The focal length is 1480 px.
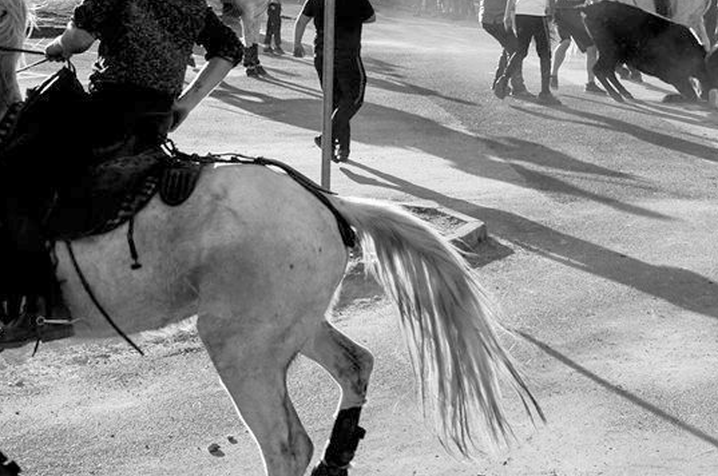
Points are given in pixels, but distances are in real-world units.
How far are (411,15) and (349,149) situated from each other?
16597 mm

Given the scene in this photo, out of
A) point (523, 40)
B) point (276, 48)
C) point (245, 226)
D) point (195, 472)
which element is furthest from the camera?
point (276, 48)

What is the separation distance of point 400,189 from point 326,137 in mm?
2504

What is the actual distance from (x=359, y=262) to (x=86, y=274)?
15.7 ft

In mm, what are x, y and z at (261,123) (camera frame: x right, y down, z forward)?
(-1090, -1280, 16584)

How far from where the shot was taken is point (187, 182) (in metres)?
5.83

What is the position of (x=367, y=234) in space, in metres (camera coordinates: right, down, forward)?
(0.03, -0.01, 5.99)

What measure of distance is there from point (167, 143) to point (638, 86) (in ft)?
50.2

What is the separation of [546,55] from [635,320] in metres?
9.65

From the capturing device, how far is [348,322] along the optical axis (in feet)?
30.7

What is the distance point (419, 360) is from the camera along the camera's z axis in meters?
6.11

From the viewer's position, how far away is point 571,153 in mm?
15367

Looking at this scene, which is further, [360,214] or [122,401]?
[122,401]

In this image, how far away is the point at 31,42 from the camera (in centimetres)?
2138

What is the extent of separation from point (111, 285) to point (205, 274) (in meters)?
0.39

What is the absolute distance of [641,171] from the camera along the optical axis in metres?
14.5

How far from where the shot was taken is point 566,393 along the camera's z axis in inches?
315

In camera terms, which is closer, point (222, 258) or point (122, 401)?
point (222, 258)

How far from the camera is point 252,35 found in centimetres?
2084

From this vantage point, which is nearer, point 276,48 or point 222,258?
point 222,258

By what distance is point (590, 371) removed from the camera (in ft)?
27.5

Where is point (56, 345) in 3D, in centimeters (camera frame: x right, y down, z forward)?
(-173, 62, 863)

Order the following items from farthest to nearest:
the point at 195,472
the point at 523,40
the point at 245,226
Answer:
1. the point at 523,40
2. the point at 195,472
3. the point at 245,226
